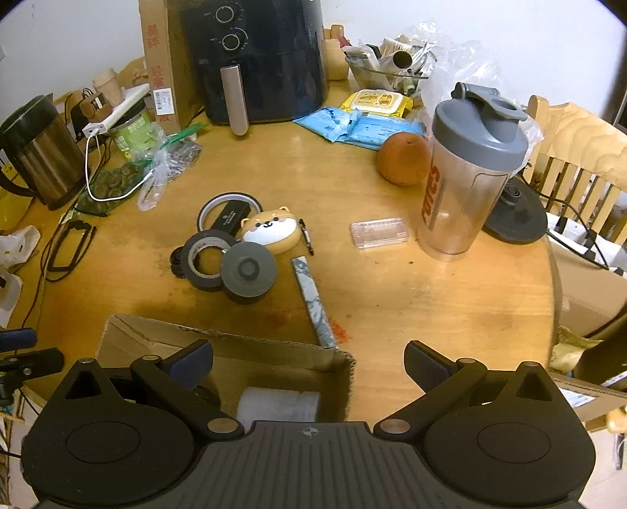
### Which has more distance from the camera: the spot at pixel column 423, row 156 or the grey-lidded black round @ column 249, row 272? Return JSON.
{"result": "spot at pixel column 423, row 156"}

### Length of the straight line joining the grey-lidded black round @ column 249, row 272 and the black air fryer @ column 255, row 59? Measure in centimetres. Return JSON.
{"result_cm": 38.3}

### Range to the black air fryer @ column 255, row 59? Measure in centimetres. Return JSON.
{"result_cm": 40.1}

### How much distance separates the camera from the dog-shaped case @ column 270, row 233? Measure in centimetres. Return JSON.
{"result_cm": 32.0}

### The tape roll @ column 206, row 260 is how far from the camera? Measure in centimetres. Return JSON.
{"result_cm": 36.1}

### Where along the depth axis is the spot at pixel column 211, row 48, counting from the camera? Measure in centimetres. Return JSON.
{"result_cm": 37.9}

